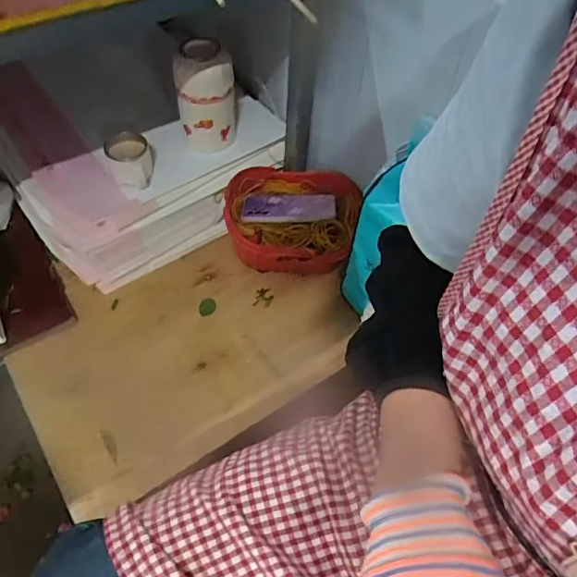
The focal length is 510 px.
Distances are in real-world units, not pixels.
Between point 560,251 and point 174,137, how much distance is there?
0.798 metres

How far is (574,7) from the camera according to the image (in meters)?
0.190

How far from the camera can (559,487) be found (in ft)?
0.669

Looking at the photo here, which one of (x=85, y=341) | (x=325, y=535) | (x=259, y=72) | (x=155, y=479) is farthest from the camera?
(x=259, y=72)

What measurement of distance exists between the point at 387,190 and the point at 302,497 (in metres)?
0.416

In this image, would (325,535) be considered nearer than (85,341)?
Yes

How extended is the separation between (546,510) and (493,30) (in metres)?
0.223

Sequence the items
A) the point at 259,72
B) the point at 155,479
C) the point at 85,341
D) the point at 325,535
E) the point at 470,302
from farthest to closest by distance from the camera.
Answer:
the point at 259,72
the point at 85,341
the point at 155,479
the point at 325,535
the point at 470,302

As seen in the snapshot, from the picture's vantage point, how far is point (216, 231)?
0.957 m

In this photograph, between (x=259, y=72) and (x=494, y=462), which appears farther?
(x=259, y=72)

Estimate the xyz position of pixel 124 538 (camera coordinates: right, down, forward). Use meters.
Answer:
(-0.146, 0.223, 0.458)

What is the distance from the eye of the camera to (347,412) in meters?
0.503

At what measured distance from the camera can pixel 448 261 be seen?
31.0 cm

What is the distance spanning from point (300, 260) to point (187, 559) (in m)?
0.509

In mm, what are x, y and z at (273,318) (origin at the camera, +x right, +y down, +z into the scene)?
(-26, 51, 876)

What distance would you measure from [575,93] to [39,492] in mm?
1077

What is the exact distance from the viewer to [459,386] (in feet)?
0.897

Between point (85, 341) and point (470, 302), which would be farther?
point (85, 341)

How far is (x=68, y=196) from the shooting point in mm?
796

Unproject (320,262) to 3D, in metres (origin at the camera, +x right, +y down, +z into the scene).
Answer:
(0.053, -0.044, 0.859)

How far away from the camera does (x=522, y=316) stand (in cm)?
22.3

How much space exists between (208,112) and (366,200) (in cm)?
34.6

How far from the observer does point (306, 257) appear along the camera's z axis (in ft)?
2.785
